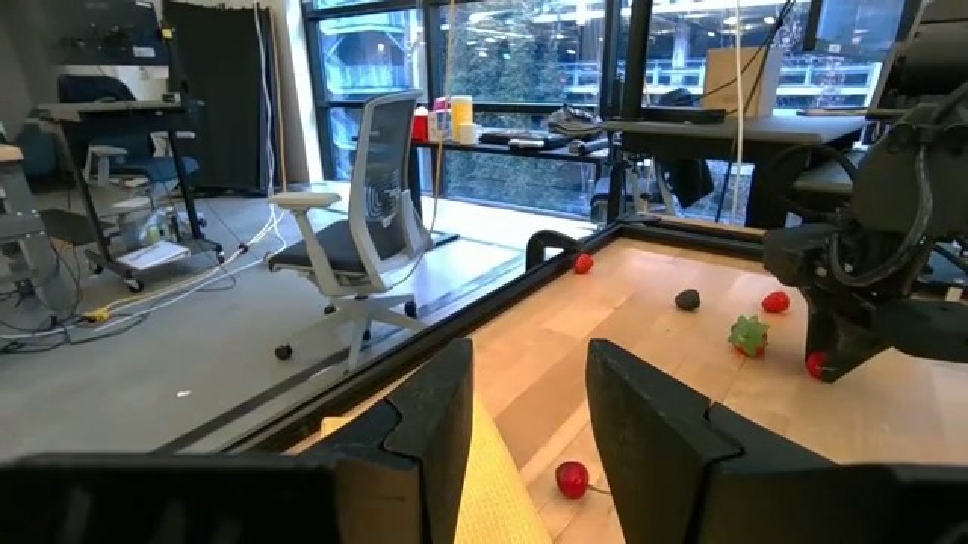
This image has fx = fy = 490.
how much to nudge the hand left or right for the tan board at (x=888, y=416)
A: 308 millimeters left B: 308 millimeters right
B

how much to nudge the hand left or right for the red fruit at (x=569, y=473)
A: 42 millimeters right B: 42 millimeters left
A

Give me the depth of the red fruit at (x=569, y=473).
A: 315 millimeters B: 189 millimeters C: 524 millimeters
A

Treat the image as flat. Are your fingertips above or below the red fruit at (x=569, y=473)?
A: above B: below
A

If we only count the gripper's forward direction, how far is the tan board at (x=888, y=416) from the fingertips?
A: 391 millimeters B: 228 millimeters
B

